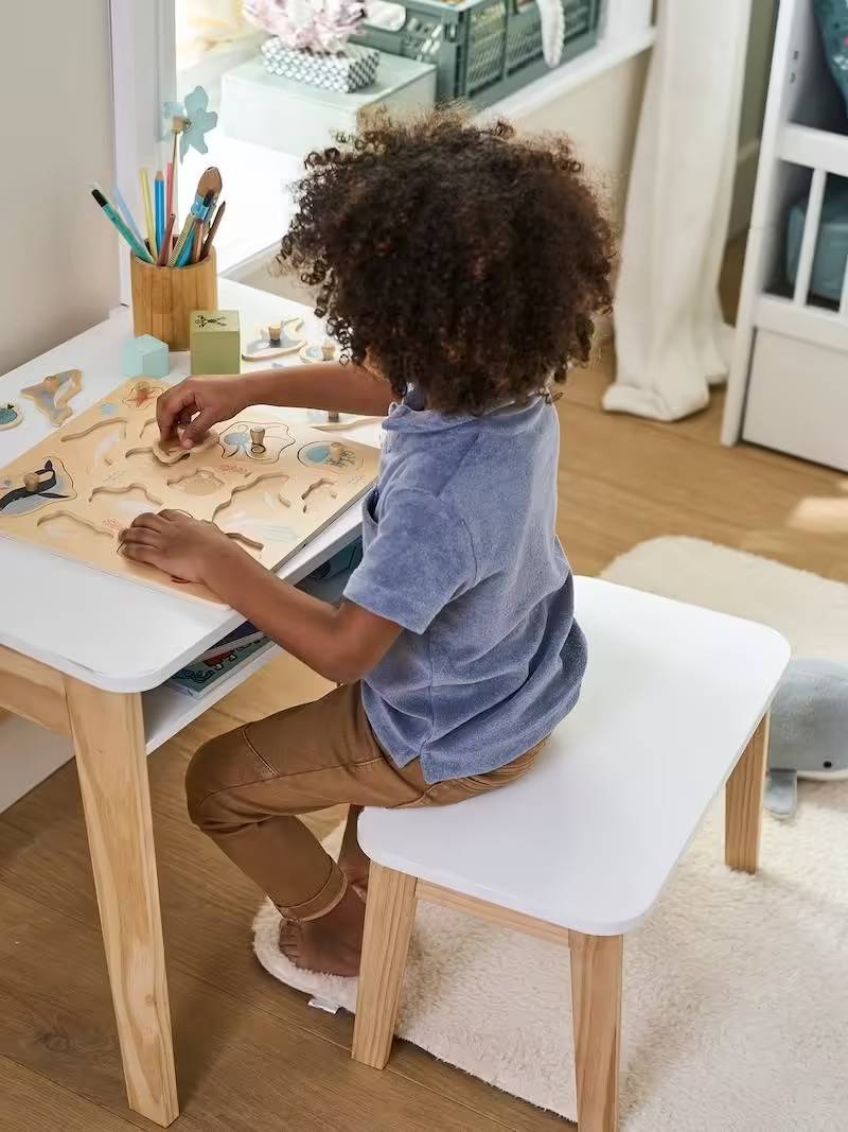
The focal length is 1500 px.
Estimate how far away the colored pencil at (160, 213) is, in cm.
160.4
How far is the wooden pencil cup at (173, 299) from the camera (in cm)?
160.6
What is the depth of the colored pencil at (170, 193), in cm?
160.4
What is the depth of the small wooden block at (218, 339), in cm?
155.1
